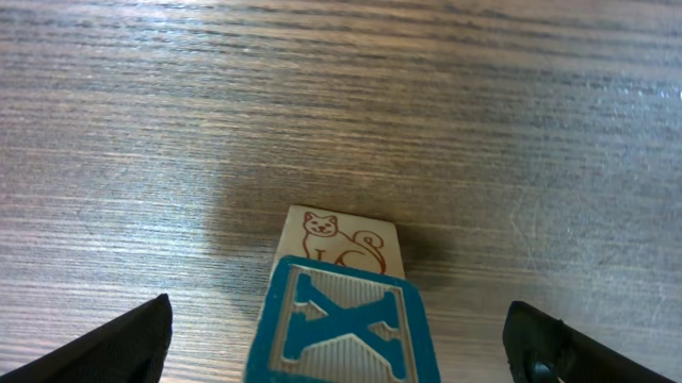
the depth at the surface at (546,117), in mm? No need to be exact. Format: JSON

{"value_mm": 87}

The surface at (115,267) and the surface at (161,115): which is further from the camera? Format: JSON

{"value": "surface at (115,267)"}

what's the real distance the surface at (546,117) to the surface at (161,115)
Measure in mm. No need to be exact. Format: JSON

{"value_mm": 99}

